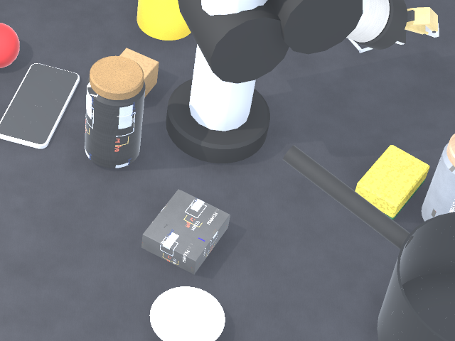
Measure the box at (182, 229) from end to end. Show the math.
Physical size ≈ 7.7 cm
Endpoints: (157, 216), (214, 245)
Size in the image = sqrt((214 - 157)^2 + (245 - 216)^2) = 64 px
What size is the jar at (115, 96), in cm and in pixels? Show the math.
Physical size ≈ 14.6 cm
Endpoints: (112, 168), (117, 56)
Size in the image = sqrt((117 - 112)^2 + (168 - 56)^2) = 112 px
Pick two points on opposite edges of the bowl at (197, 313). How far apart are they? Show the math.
Physical size ≈ 8.4 cm
Endpoints: (150, 313), (224, 313)
Size in the image = 224 - 150 = 74 px
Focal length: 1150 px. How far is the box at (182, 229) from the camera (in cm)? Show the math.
Distance = focal length * physical size / size in the image = 1150 * 7.7 / 64 = 138.4 cm
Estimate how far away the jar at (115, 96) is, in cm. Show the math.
Distance = focal length * physical size / size in the image = 1150 * 14.6 / 112 = 149.9 cm
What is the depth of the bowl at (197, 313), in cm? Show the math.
Distance = focal length * physical size / size in the image = 1150 * 8.4 / 74 = 130.5 cm
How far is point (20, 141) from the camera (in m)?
1.466
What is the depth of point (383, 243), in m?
1.433
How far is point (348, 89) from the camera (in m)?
1.611
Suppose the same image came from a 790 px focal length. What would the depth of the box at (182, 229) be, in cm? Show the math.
Distance = focal length * physical size / size in the image = 790 * 7.7 / 64 = 95.0 cm
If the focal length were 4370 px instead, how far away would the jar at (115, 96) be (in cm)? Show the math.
Distance = focal length * physical size / size in the image = 4370 * 14.6 / 112 = 569.7 cm
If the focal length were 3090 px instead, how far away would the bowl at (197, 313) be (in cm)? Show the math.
Distance = focal length * physical size / size in the image = 3090 * 8.4 / 74 = 350.8 cm
